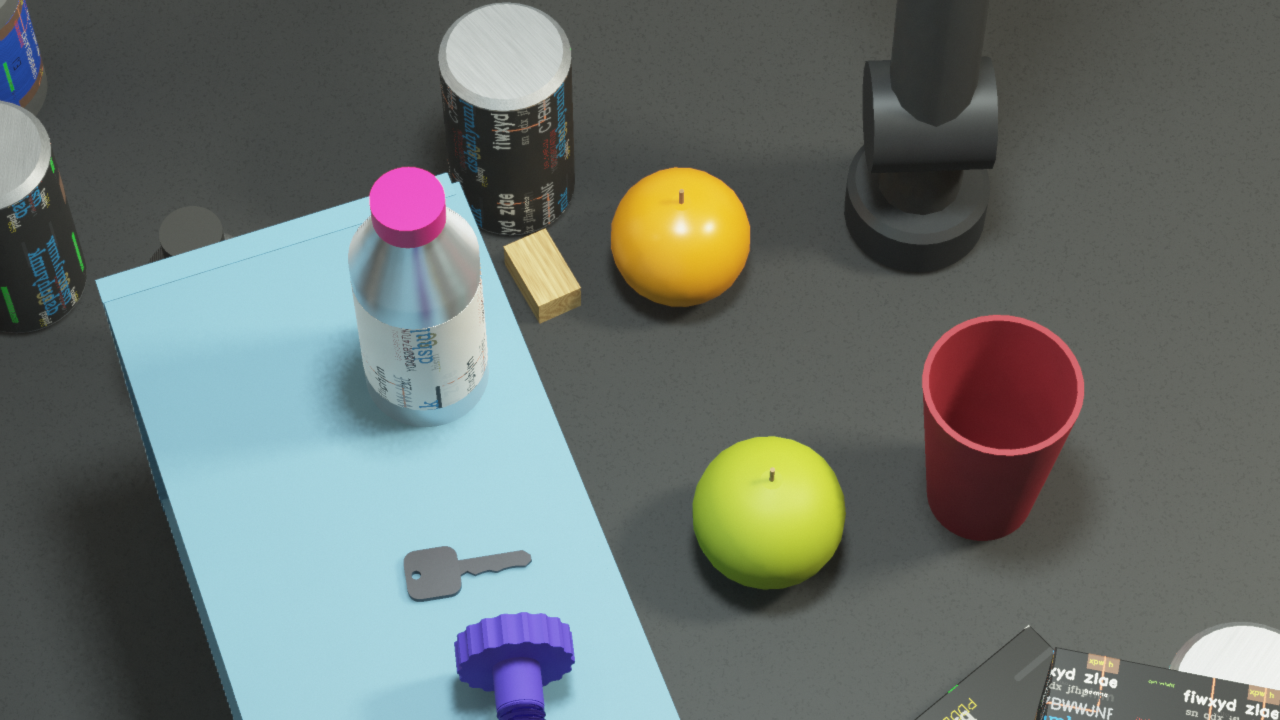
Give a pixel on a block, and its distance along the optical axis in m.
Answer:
[542, 276], 1.560 m

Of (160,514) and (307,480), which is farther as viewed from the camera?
(160,514)

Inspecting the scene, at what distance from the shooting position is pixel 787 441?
1.466m

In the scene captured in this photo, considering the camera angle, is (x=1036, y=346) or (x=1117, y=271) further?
(x=1117, y=271)

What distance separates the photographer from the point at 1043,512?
1513mm

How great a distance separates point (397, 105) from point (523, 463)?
0.391 metres

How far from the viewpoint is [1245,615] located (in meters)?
1.484

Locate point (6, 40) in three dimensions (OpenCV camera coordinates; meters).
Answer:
(-0.327, -0.165, 1.565)

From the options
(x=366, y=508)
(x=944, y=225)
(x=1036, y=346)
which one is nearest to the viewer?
(x=366, y=508)

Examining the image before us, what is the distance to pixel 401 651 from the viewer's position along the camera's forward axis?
4.113 ft

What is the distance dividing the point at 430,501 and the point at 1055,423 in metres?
0.338

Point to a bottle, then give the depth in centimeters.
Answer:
(418, 302), 122.1 centimeters

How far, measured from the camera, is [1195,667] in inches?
53.16

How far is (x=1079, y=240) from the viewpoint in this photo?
159.3 centimetres

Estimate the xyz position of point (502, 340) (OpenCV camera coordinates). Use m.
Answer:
(-0.060, -0.009, 1.329)

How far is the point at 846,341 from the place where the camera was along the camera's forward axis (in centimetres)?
156.2

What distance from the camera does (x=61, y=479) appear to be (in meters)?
1.520

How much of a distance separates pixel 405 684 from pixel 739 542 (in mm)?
247

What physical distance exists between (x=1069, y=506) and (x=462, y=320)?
404 mm
